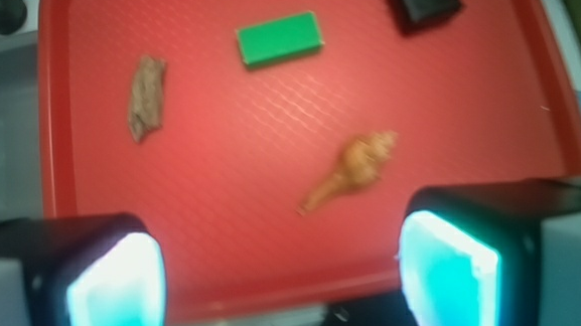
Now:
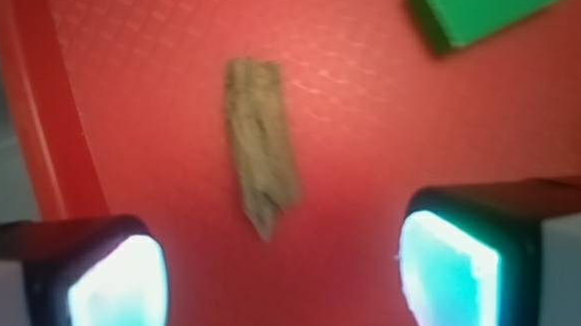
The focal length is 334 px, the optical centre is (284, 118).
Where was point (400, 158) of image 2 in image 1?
[215, 117]
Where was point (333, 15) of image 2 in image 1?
[200, 42]
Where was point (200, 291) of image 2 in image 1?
[101, 165]
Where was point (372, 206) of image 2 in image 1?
[195, 138]
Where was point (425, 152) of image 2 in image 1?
[229, 116]
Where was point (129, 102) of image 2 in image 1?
[93, 68]
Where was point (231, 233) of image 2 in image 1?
[123, 139]
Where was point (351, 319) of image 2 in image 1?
[171, 195]
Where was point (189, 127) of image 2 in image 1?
[117, 84]
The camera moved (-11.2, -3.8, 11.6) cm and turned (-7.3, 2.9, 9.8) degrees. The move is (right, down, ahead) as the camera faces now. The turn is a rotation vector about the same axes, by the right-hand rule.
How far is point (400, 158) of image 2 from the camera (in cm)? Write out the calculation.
In image 1: (215, 117)
Lens distortion: small
Without the rotation = (215, 117) rotated by (7.3, -2.9, -9.8) degrees = (194, 88)
Parallax in x = 194 - 400 = -206 px
Pixels from centre = 194 - 284 = -90 px
Depth = (focal length * move right - pixels from centre * move ahead) / parallax = (334 * (-11.2) - (-90) * 11.6) / (-206) = (-3740.8 - (-1044)) / (-206) = -2696.8 / (-206) = 13.1 cm
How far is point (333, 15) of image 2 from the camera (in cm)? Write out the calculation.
In image 1: (200, 42)
Lens distortion: small
Without the rotation = (200, 42) rotated by (7.3, -2.9, -9.8) degrees = (162, 12)
Parallax in x = 162 - 333 = -171 px
Pixels from centre = 162 - 284 = -122 px
Depth = (focal length * move right - pixels from centre * move ahead) / parallax = (334 * (-11.2) - (-122) * 11.6) / (-171) = (-3740.8 - (-1415.2)) / (-171) = -2325.6 / (-171) = 13.6 cm
